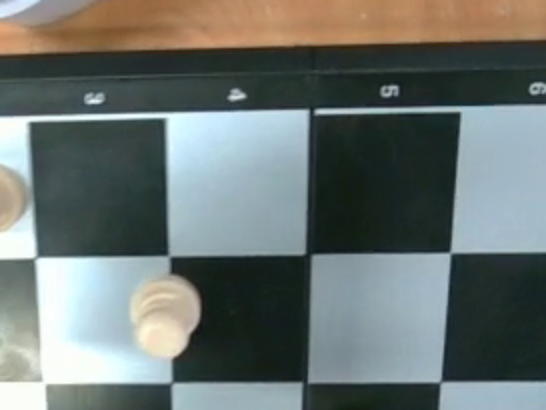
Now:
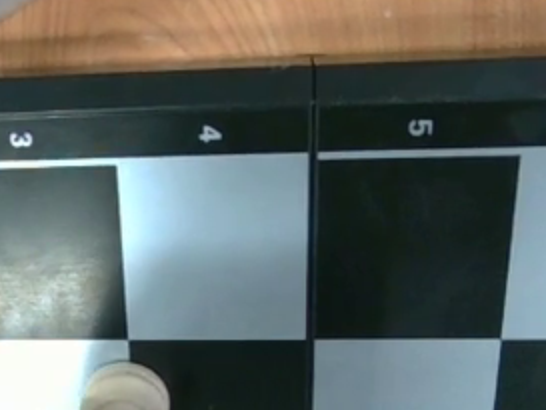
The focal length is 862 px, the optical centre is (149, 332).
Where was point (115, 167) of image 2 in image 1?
[164, 119]
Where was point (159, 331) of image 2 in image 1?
[193, 248]
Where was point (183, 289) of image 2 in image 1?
[213, 215]
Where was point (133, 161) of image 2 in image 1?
[178, 115]
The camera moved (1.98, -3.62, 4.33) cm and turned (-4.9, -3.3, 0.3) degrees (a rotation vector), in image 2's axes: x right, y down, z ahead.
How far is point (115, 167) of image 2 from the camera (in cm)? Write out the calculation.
Same point in image 1: (164, 119)
Lens distortion: small
Corrected for the turn = (164, 119) rotated by (4.9, 3.3, -0.3) degrees = (213, 38)
Shift in y = 38 - 167 = -129 px
Pixels from centre = 38 - 332 = -294 px
Depth = (focal length · move down - pixels from centre · move ahead) / shift = (862 · (-3.62) - (-294) · 4.33) / (-129) = (-3120.44 - (-1273.02)) / (-129) = -1847.42 / (-129) = 14.3 cm
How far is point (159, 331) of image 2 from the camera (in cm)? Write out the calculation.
Same point in image 1: (193, 248)
Lens distortion: small
Corrected for the turn = (193, 248) rotated by (4.9, 3.3, -0.3) degrees = (243, 172)
Shift in y = 172 - 331 = -159 px
Pixels from centre = 172 - 332 = -160 px
Depth = (focal length · move down - pixels from centre · move ahead) / shift = (862 · (-3.62) - (-160) · 4.33) / (-159) = (-3120.44 - (-692.8)) / (-159) = -2427.64 / (-159) = 15.3 cm
